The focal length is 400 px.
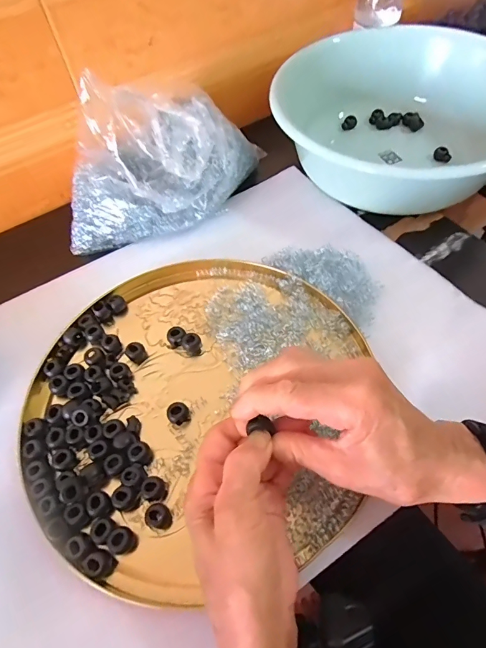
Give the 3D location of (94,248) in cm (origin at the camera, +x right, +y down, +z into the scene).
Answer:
(-16.6, -8.4, 45.0)

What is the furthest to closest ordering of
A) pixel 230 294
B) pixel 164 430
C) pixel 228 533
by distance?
pixel 230 294
pixel 164 430
pixel 228 533

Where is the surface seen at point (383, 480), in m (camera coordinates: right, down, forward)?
(0.079, 0.088, 0.217)

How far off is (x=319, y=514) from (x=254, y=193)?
1.207 feet

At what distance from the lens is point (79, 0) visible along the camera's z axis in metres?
0.381

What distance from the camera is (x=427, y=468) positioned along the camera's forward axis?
0.698ft

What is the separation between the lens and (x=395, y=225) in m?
0.458

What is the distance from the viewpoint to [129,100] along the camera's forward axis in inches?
13.88

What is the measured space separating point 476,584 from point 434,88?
58.4cm

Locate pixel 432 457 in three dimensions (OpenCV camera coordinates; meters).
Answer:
(0.106, 0.075, 0.216)

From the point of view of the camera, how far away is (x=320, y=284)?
15.29 inches

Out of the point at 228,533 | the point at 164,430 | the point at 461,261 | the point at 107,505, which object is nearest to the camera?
the point at 228,533

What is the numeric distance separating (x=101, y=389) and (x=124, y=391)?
0.019 m

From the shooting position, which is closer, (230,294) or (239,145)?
(230,294)

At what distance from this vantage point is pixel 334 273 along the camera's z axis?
39.8 centimetres

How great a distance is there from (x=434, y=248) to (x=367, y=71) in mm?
285

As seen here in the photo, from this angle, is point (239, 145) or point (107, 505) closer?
point (107, 505)

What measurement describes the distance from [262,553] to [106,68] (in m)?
0.478

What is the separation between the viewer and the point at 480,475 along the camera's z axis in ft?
0.709

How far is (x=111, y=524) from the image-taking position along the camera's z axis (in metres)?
0.284

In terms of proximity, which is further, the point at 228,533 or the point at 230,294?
the point at 230,294

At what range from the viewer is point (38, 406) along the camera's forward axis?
341mm

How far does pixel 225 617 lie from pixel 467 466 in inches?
6.05
